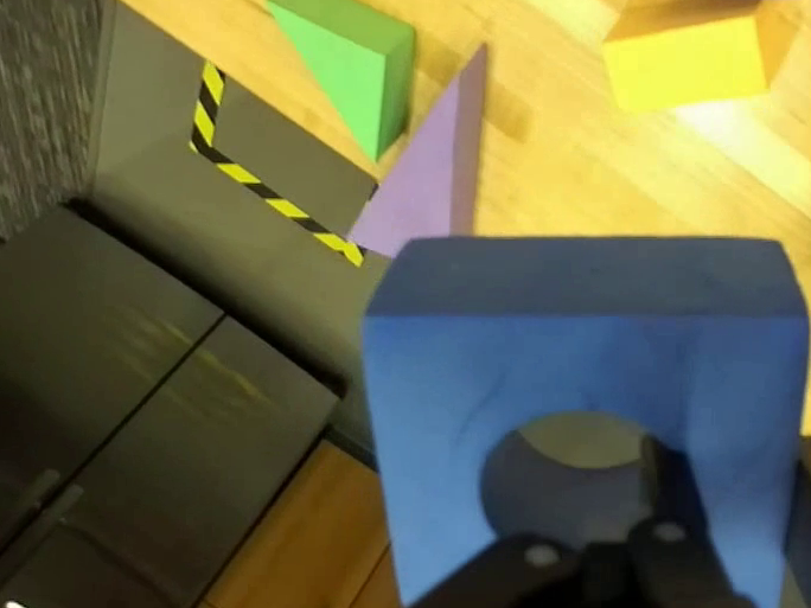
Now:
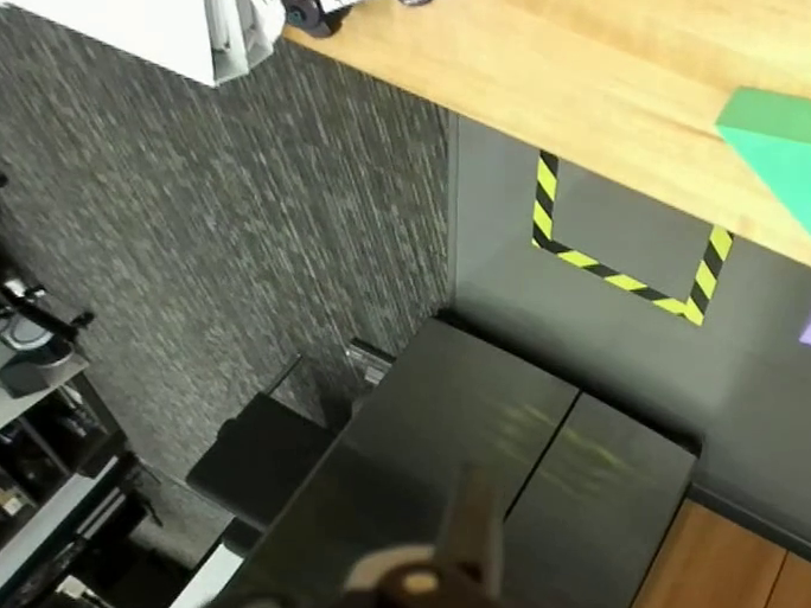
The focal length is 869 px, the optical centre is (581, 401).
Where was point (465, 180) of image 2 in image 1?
[117, 57]
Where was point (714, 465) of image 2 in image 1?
[354, 408]
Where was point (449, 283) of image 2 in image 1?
[88, 172]
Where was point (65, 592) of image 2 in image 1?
out of view
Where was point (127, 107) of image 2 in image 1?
out of view
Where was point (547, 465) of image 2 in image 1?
[177, 388]
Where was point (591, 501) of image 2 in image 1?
[221, 433]
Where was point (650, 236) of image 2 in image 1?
[319, 165]
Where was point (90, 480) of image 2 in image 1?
out of view
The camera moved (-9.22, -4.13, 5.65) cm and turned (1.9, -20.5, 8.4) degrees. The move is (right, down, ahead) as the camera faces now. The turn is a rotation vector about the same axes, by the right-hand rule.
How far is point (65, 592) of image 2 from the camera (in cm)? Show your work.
In image 1: out of view, so can't triangulate
Depth ≈ 593.2 cm
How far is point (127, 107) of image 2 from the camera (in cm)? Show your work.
In image 1: out of view, so can't triangulate
Depth ≈ 265.2 cm
